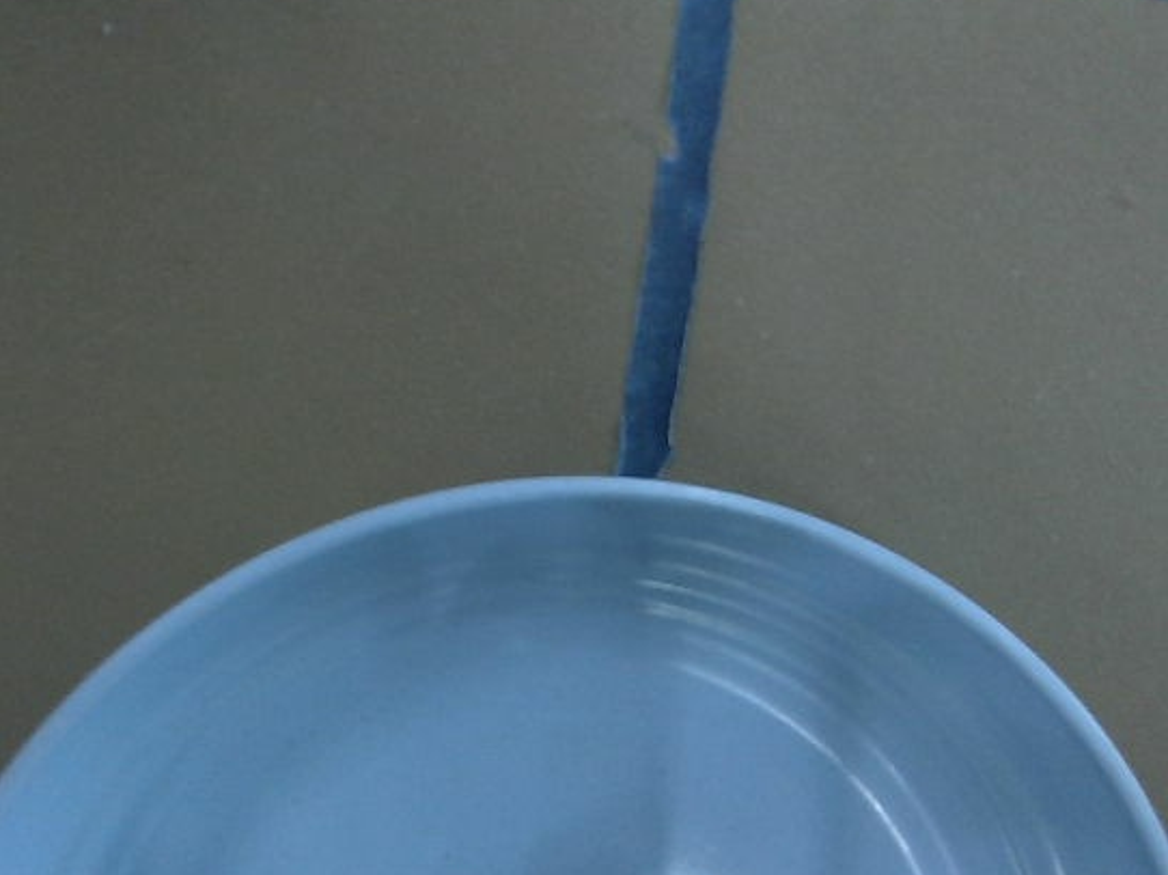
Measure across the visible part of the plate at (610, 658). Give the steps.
True size ≈ 15.7 cm
Edges: (31, 740), (1108, 740)
Size in the image = 1108 - 31 = 1077 px
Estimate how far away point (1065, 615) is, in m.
0.17
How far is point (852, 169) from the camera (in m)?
0.17
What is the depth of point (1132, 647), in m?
0.18
